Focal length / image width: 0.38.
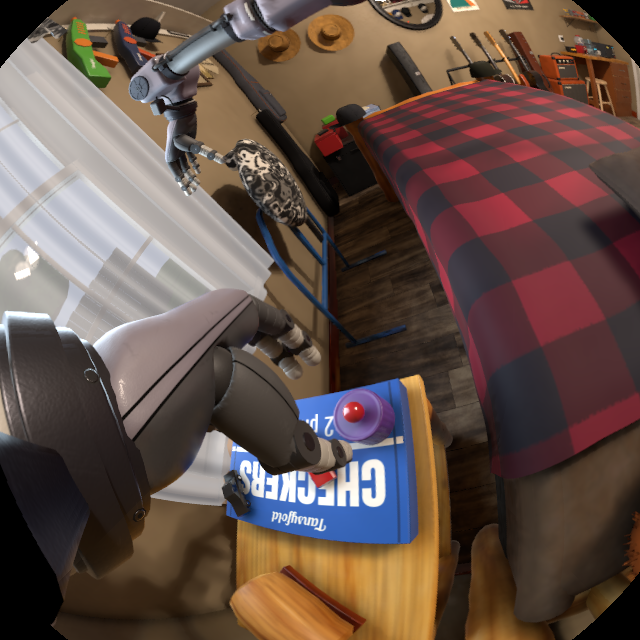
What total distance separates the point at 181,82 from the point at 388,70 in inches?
93.02

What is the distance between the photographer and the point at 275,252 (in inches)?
29.84

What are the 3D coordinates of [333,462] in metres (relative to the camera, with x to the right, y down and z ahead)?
(0.007, 0.070, 0.107)

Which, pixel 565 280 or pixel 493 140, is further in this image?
pixel 493 140

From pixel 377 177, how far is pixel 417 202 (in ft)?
4.101

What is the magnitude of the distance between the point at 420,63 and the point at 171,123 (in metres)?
2.506

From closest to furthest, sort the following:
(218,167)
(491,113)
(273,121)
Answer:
(491,113) < (218,167) < (273,121)

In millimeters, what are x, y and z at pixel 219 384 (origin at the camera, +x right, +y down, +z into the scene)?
(-31, 20, 69)

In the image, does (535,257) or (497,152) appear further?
(497,152)

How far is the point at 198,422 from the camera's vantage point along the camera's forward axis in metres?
0.055

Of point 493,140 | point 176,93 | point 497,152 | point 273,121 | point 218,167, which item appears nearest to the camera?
point 176,93

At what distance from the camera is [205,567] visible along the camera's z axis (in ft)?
0.957

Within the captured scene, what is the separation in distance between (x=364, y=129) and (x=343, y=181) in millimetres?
925

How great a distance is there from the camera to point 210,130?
0.804 m

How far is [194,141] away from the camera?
1.067 ft

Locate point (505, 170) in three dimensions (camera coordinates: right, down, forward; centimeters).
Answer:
(39.8, -32.1, 35.0)

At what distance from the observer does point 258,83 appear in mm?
1342

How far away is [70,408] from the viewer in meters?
0.022

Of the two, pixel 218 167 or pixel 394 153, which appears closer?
pixel 394 153

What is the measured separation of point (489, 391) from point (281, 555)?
0.377 meters

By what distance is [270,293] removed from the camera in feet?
2.866

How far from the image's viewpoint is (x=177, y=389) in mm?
50

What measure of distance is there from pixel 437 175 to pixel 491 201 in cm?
17.0
